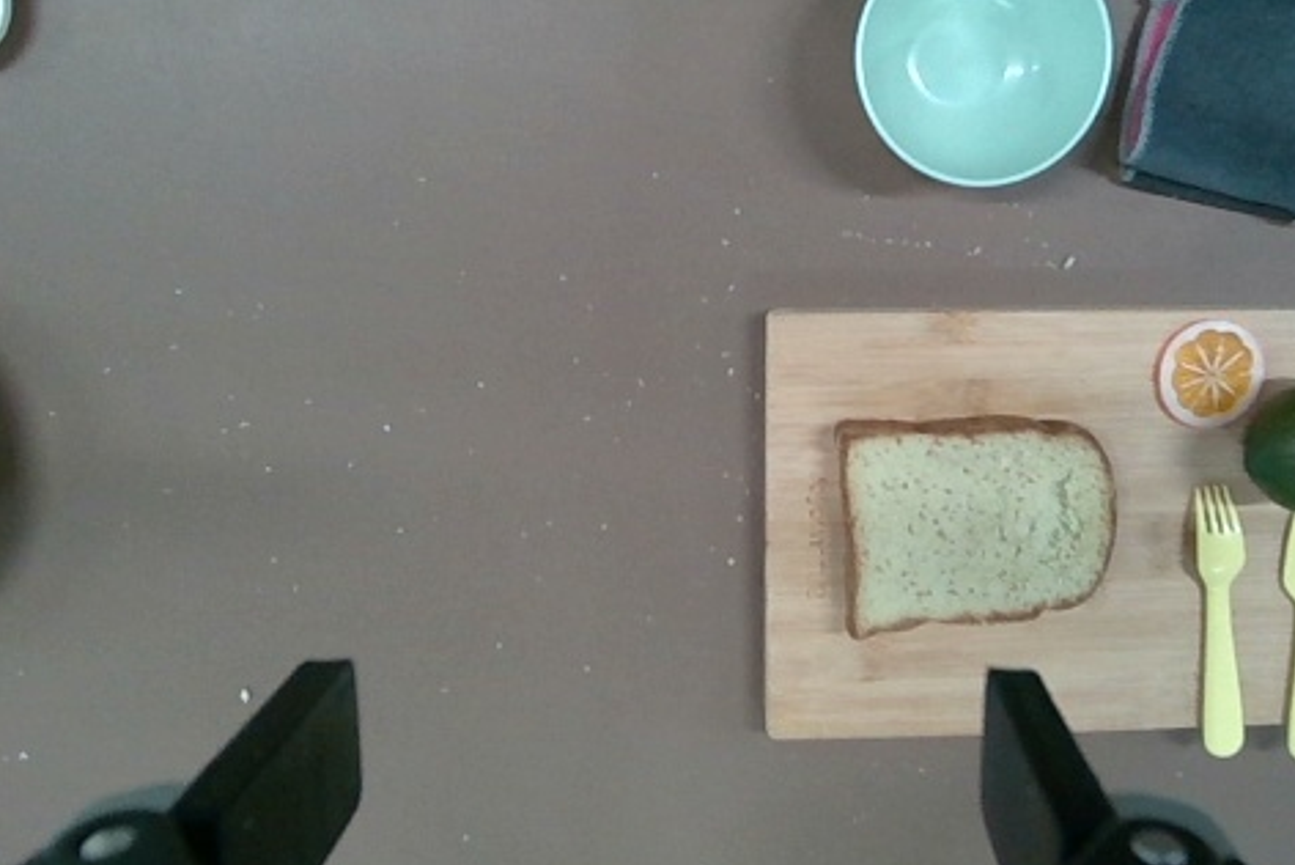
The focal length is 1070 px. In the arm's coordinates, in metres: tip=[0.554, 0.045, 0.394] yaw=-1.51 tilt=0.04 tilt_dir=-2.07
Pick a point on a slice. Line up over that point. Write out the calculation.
Slice: at (978, 520)
Spot straight below the gripper: (699, 318)
Gap right in the picture ≈ 0.142 m
Gap up in the picture ≈ -0.103 m
Picture right, in the arm's axes = (cos(yaw), sin(yaw)) = (cos(-1.51), sin(-1.51)) = (0.061, -0.998)
Picture up, in the arm's axes = (-sin(yaw), cos(yaw)) = (0.998, 0.061)
Move = gap right * picture right + gap up * picture up = 0.142 * (0.061, -0.998) + (-0.103) * (0.998, 0.061) = (-0.094, -0.148) m
New position = tip + move = (0.554, 0.045) + (-0.094, -0.148) = (0.460, -0.103) m
Length of the move = sqrt((-0.094)^2 + (-0.148)^2) = 0.175 m
Lined up before moving (within 0.02 m)? 0.175 >= 0.02, so no
